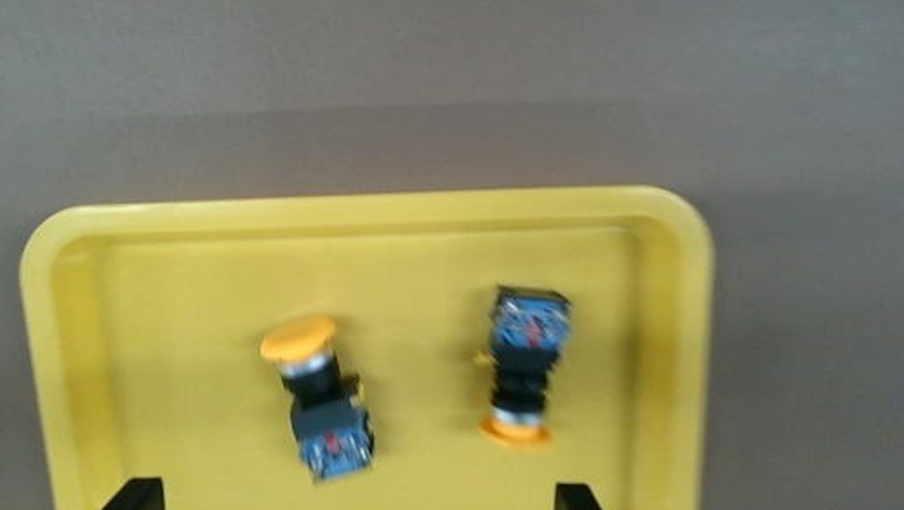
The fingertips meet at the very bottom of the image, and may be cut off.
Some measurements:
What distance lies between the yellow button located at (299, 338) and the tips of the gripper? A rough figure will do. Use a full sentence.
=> Distance from the claw tips to the yellow button located at (299, 338) is estimated at 18cm.
